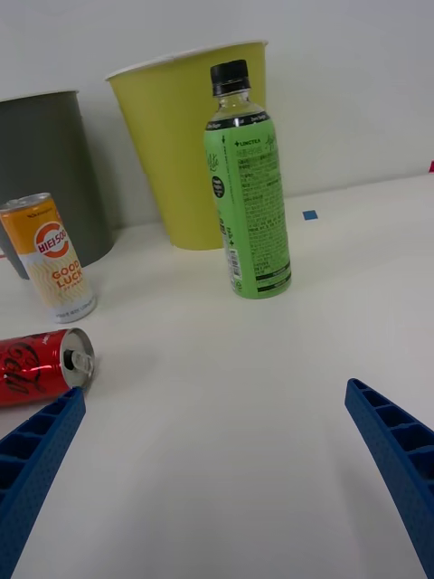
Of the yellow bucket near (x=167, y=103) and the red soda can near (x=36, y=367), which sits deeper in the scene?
the yellow bucket

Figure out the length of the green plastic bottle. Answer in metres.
0.204 m

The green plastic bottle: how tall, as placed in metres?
0.202 m

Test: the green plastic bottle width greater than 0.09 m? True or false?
false

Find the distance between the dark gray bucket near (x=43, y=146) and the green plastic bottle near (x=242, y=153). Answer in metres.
0.294 m

